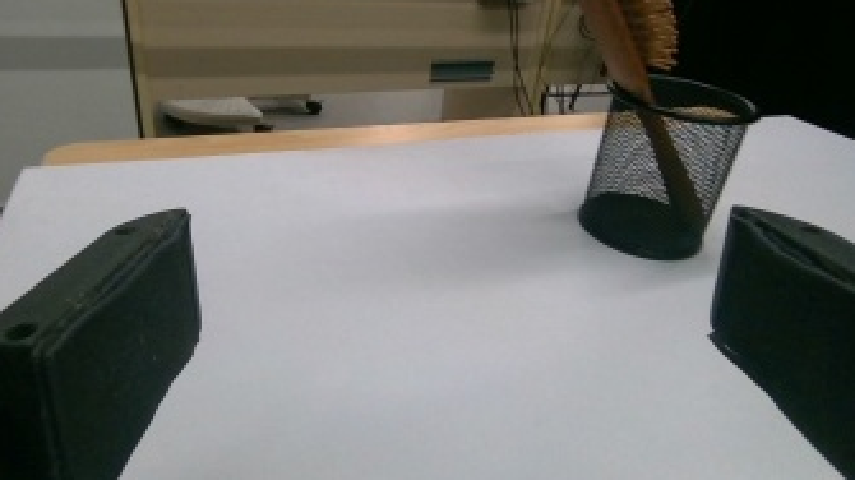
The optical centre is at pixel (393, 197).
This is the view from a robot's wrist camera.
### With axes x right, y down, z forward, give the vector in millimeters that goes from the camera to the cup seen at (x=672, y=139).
[160, -33, 319]

